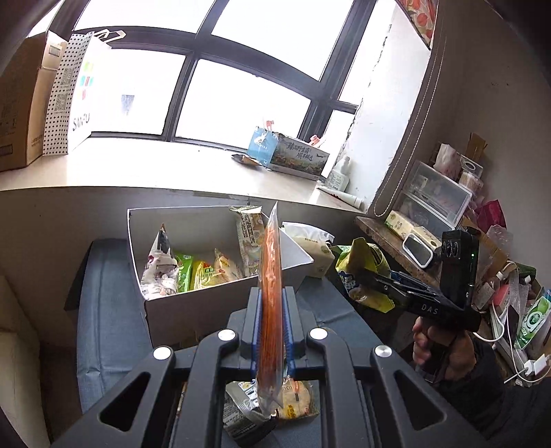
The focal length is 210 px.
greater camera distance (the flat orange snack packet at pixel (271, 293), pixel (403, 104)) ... pixel (403, 104)
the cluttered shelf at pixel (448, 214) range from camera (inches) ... 26.2
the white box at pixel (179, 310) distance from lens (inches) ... 9.1
